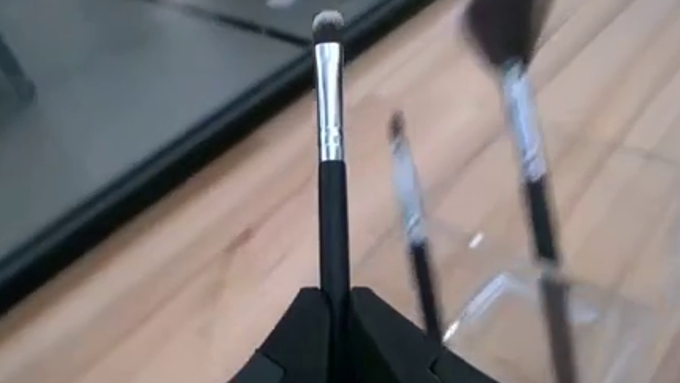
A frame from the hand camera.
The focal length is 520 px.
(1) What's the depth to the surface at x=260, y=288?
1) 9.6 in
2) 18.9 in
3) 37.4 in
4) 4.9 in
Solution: 1
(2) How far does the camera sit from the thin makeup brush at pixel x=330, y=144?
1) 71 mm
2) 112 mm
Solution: 2
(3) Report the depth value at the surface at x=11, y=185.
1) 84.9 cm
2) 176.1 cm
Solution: 2
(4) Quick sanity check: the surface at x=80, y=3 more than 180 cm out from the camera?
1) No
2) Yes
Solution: 2
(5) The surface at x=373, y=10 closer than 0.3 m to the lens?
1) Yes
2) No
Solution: 2
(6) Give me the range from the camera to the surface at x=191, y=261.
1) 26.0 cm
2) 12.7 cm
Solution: 1
